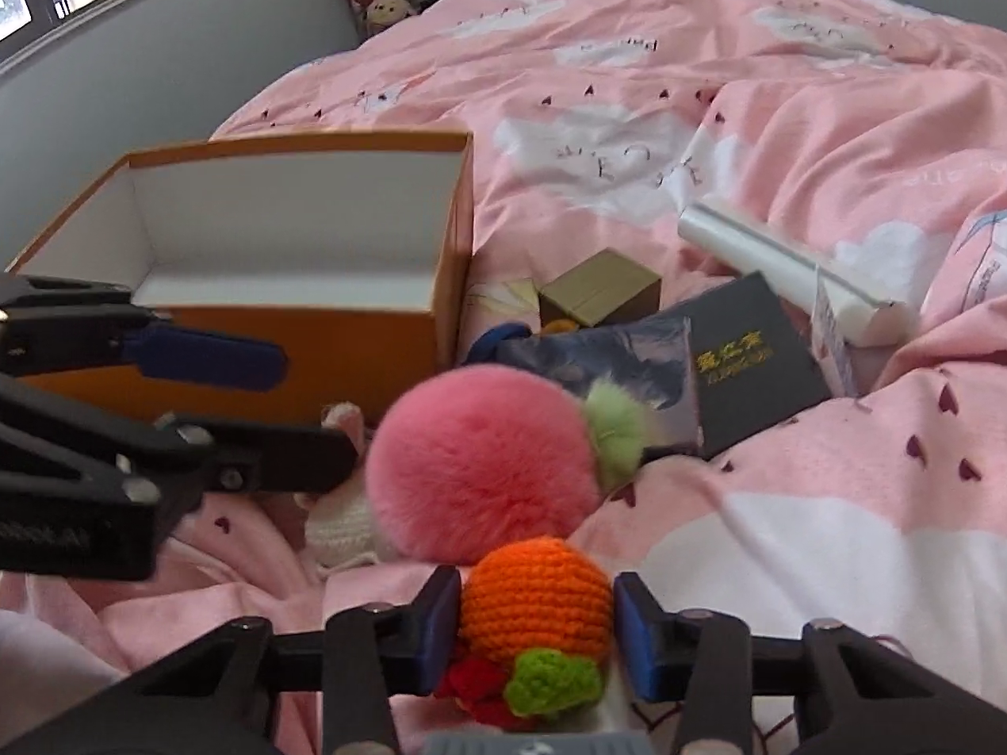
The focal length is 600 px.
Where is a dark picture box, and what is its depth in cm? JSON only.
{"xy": [606, 363], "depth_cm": 25.4}
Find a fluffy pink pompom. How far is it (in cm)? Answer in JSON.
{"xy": [479, 466], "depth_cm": 18.9}
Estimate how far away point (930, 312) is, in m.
0.272
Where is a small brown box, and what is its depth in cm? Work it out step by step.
Pixel: (602, 296)
Opposite edges: (538, 296), (660, 279)
Size in pixels = sqrt((660 - 538)^2 + (296 - 279)^2) = 123 px
Real size ≈ 7.0 cm
Distance from the camera = focal length * real size / size in pixels = 600 * 7.0 / 123 = 34.1 cm
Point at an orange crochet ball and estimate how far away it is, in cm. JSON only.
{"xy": [538, 601], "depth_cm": 12.3}
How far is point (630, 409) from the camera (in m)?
0.218
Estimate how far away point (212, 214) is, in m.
0.425
